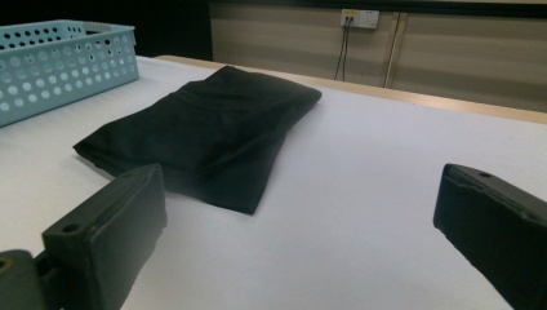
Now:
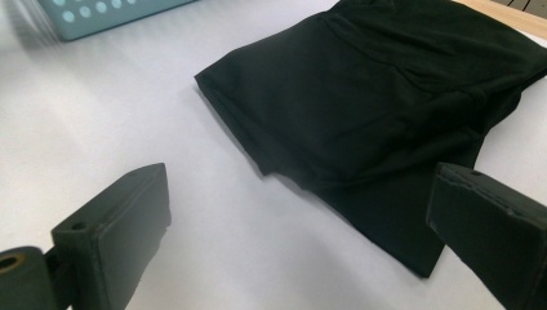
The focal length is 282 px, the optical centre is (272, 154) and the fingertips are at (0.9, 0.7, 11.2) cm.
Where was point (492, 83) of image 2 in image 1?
[272, 104]
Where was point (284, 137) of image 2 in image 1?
[147, 162]
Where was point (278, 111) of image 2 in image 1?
[142, 149]
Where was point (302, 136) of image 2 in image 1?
[160, 157]
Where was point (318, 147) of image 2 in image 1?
[169, 160]
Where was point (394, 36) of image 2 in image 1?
[222, 96]
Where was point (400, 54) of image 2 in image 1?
[226, 104]
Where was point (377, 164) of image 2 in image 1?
[212, 160]
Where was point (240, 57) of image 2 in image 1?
[111, 126]
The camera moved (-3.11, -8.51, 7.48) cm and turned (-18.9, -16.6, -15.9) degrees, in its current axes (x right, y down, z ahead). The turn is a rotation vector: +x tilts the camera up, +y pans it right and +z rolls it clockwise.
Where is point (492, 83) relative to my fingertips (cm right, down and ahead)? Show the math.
Match in image 1: (272, 104)
Lens distortion: small
Without the rotation = (272, 104) rotated by (18.9, 16.6, 15.9) degrees = (393, 8)
Shift in x = 393 - 492 = -99 px
Pixels from centre = 393 - 272 = 121 px
Depth = (focal length * move right - pixels from centre * move ahead) / shift = (282 * (-3.11) - 121 * 7.48) / (-99) = (-877.02 - 905.08) / (-99) = -1782.1 / (-99) = 18.0 cm
Right of the camera ~ 14.2 cm
Down from the camera ~ -4.6 cm
Offset = (right, down, depth) - fingertips = (14.2, -4.6, 18.0) - (0.9, 0.7, 11.2) = (13.3, -5.3, 6.8) cm
Between the fingers? no
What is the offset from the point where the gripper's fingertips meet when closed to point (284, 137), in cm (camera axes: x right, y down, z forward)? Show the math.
Match in image 1: (147, 162)
Lens distortion: small
Without the rotation = (147, 162) rotated by (18.9, 16.6, 15.9) degrees = (246, 46)
Shift in y = 46 - 137 = -91 px
Pixels from centre = 46 - 154 = -108 px
Depth = (focal length * move down - pixels from centre * move ahead) / shift = (282 * (-8.51) - (-108) * 7.48) / (-91) = (-2399.82 - (-807.84)) / (-91) = -1591.98 / (-91) = 17.5 cm
Right of the camera = (x - centre x) * depth / focal length = (284 - 272) * 17.5 / 282 = 0.7 cm
Down from the camera = (y - centre y) * depth / focal length = (137 - 154) * 17.5 / 282 = -1.1 cm
Offset = (right, down, depth) - fingertips = (0.7, -1.1, 17.5) - (0.9, 0.7, 11.2) = (-0.2, -1.8, 6.3) cm
Between the fingers? no
